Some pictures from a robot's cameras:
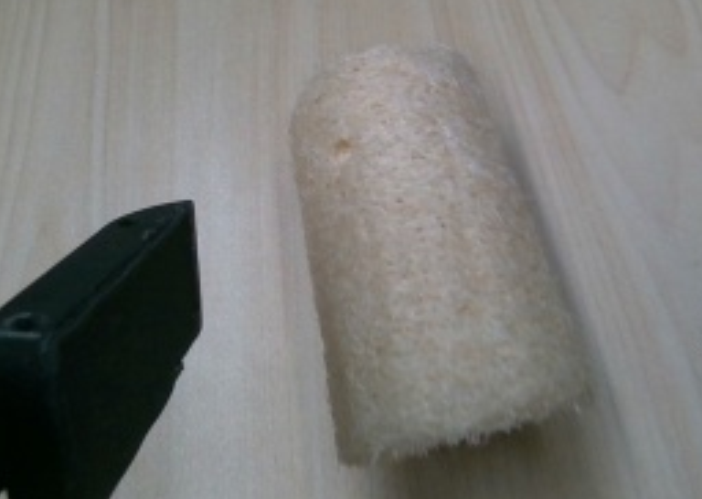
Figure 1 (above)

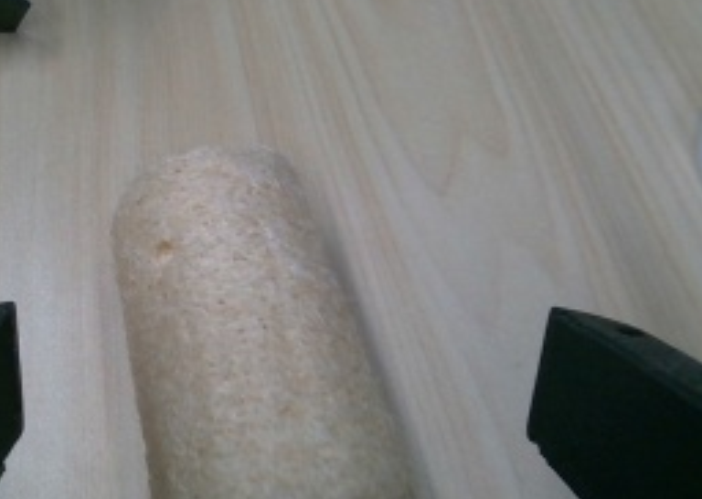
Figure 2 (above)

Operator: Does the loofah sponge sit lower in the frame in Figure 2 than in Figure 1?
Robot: yes
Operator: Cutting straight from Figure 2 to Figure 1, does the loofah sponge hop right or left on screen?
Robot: right
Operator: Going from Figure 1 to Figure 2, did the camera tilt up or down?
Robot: up
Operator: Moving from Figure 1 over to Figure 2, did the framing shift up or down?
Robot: up
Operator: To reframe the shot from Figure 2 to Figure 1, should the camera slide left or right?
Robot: left
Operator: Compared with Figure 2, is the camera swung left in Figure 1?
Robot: yes
